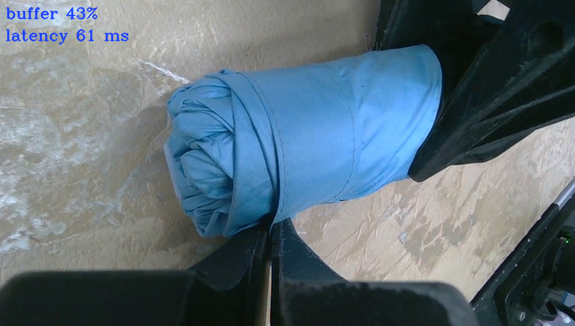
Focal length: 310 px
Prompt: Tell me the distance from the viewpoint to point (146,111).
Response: approximately 11.7 cm

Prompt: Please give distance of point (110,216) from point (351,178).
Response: approximately 9.2 cm

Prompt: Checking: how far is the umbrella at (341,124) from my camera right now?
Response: approximately 10.0 cm

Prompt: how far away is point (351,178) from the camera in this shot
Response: approximately 10.8 cm

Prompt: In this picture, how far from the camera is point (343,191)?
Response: approximately 11.2 cm

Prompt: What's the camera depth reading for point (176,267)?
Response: approximately 13.5 cm

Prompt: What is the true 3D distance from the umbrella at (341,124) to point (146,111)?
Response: approximately 7.3 cm

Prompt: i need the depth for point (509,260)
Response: approximately 29.9 cm

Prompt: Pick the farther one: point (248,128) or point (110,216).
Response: point (110,216)

